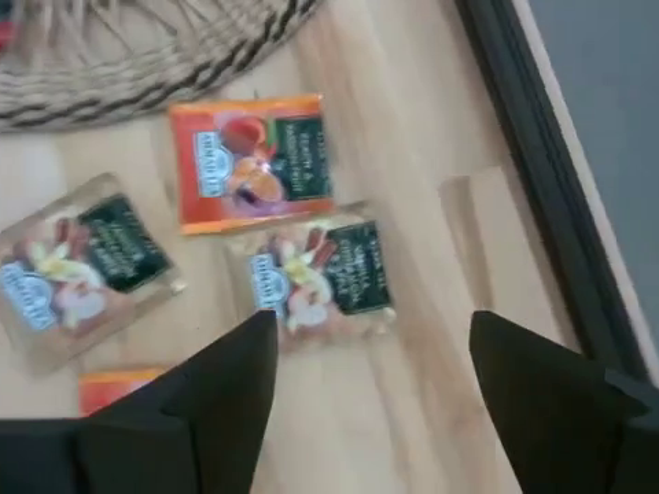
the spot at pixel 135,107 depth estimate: 8.5 in
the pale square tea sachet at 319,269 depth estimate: 8.8 in
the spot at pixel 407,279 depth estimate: 9.1 in
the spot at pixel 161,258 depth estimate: 8.4 in
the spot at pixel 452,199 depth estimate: 9.5 in
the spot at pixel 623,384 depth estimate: 2.7 in
